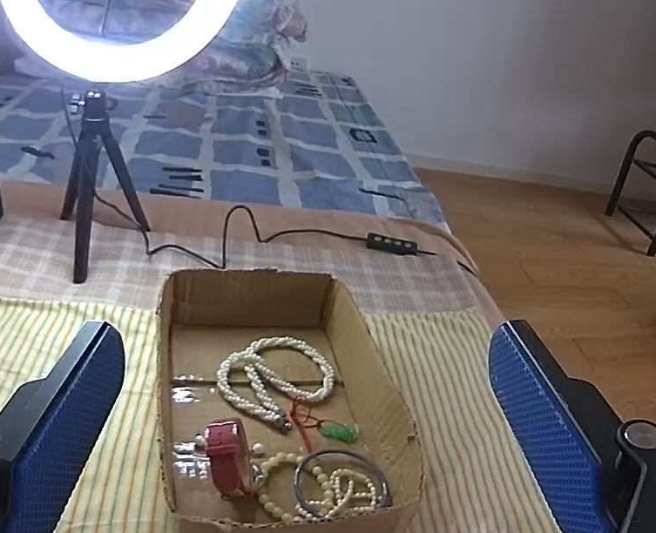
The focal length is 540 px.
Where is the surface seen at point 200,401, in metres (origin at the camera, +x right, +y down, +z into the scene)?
(-0.105, 0.116, 0.436)

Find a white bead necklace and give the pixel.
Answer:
(274, 372)

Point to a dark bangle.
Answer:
(342, 482)

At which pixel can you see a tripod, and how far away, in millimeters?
[86, 163], 530 millimeters

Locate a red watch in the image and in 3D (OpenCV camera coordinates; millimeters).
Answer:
(227, 456), at (-63, 126, 331)

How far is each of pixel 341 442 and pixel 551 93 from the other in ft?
6.078

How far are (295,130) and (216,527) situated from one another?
964 mm

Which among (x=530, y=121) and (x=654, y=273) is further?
(x=530, y=121)

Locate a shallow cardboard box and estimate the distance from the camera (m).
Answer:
(362, 372), 0.459 m

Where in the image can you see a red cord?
[301,421]

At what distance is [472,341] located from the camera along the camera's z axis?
570mm

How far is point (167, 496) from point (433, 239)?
22.43 inches

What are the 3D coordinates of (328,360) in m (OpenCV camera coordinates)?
(0.000, 0.089, 0.505)

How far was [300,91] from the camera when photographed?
4.671 feet

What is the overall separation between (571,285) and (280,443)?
1238mm

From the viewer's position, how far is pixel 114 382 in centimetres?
10.9

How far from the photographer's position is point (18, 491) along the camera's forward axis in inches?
2.69

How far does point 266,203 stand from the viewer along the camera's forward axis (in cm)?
80.9

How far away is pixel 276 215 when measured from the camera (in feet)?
2.456

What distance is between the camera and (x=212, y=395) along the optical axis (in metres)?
0.443

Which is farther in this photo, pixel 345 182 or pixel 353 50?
pixel 353 50

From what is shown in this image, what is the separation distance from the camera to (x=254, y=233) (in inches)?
27.23
